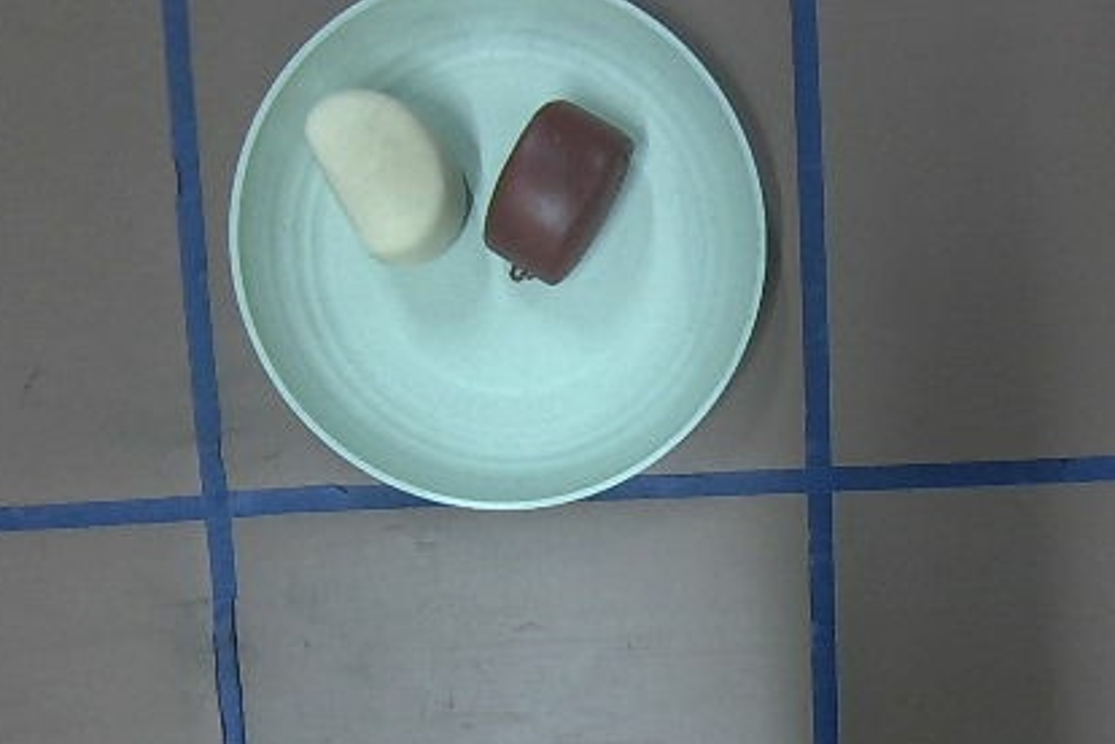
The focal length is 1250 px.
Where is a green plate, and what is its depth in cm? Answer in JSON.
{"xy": [480, 389], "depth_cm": 49.4}
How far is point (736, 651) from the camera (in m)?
0.51
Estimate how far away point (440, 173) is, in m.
0.45
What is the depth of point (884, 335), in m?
0.50
